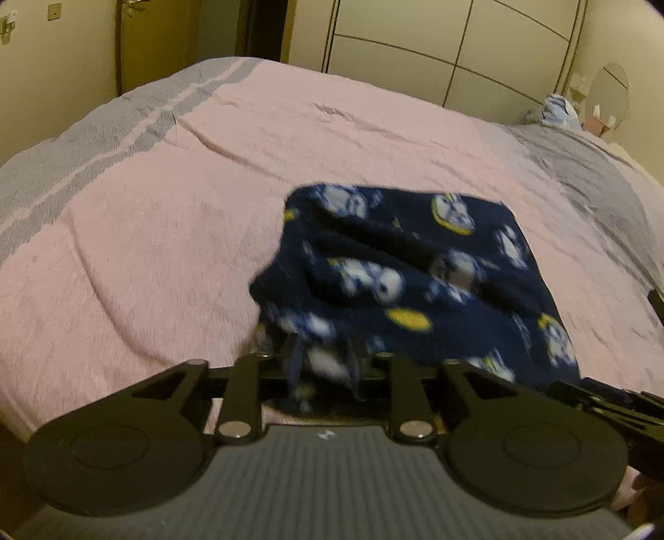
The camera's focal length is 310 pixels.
Of the two, point (301, 398) and point (318, 146), which one is farther back?
A) point (301, 398)
B) point (318, 146)
-> B)
Work out how far point (523, 98) is from the camera's viewpoint.
A) 170.6 cm
B) 106.5 cm
-> A)
What depth does the camera see point (311, 296) at?
A) 21.1 cm
B) 14.2 cm
C) 6.5 cm
D) 9.6 cm
-> A)
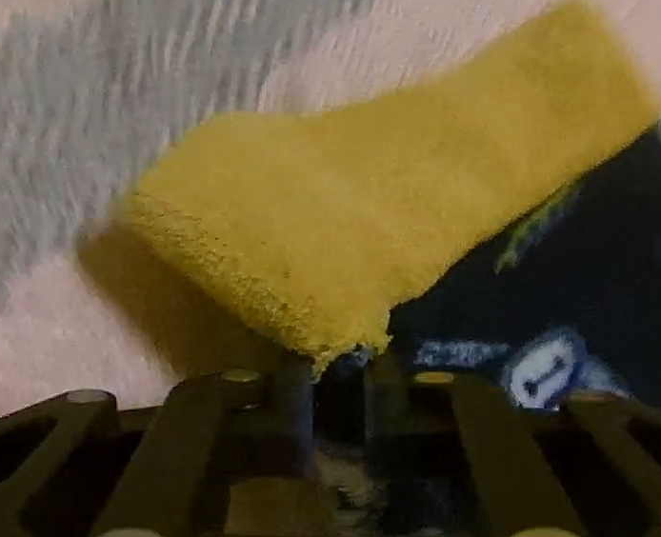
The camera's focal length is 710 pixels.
Of the two, point (132, 126) and point (52, 363), which one is farther back?
A) point (52, 363)
B) point (132, 126)
-> B)
Work out how far point (8, 391) is from the camera's viewpoint.
A) 43.3 cm
B) 26.8 cm
C) 16.6 cm
-> C)
What depth does the camera see point (92, 156) at?
A) 9.2 cm
B) 4.4 cm
C) 2.1 cm
D) 19.1 cm
-> D)
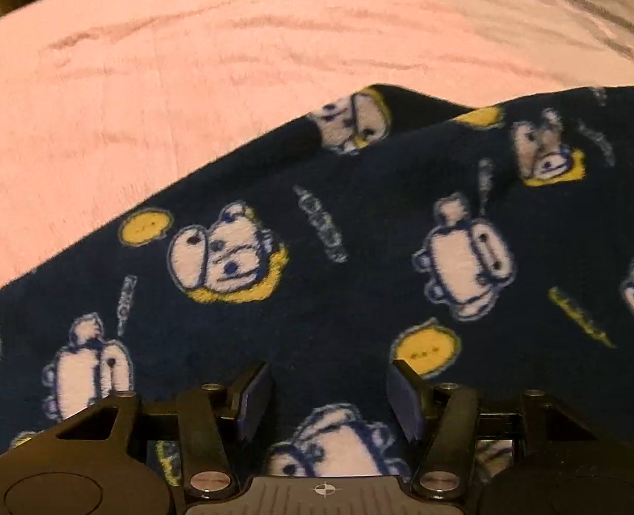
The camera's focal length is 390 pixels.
Of the two, point (100, 449) and point (261, 213), which one is farther back?
A) point (100, 449)
B) point (261, 213)
-> B)
Work out how far point (614, 239) is from the camera's viewpoint.
A) 29.7 cm
B) 16.3 cm
-> B)
What depth does the camera see point (49, 204) at?
A) 23.7 cm
B) 13.0 cm
-> A)
